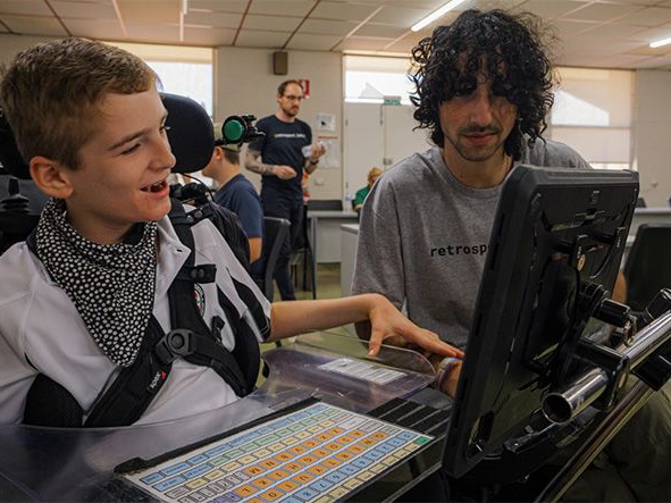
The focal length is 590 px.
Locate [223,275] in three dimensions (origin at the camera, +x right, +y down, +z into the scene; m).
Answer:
(-0.20, 0.04, 1.05)

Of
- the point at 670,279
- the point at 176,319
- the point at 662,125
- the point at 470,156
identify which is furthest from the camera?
the point at 662,125

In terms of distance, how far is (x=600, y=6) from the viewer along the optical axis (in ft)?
18.7

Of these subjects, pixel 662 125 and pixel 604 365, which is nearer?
pixel 604 365

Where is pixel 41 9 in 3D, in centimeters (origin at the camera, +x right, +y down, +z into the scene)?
(-288, -237, 575)

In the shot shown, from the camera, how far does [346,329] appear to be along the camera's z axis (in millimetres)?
1418

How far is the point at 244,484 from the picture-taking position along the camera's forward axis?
593mm

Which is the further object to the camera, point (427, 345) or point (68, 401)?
point (427, 345)

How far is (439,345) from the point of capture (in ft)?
3.42

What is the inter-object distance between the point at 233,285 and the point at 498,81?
2.37 feet

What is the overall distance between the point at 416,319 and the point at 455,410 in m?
0.95

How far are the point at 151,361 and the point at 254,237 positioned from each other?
6.38ft

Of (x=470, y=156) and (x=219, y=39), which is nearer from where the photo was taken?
(x=470, y=156)

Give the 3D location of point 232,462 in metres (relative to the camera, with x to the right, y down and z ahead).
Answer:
(-0.11, 0.23, 0.64)

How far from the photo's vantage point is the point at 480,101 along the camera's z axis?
50.5 inches

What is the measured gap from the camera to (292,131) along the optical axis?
5.05 meters

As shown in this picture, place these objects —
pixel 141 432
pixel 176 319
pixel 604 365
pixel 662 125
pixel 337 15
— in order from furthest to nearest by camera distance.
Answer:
pixel 662 125 > pixel 337 15 > pixel 176 319 > pixel 141 432 > pixel 604 365

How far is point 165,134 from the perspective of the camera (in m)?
0.92

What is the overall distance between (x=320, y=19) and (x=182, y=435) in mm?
6125

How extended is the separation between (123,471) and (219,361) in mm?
335

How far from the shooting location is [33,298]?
775 millimetres

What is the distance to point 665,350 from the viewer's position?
27.8 inches

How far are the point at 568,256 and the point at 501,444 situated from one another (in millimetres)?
192
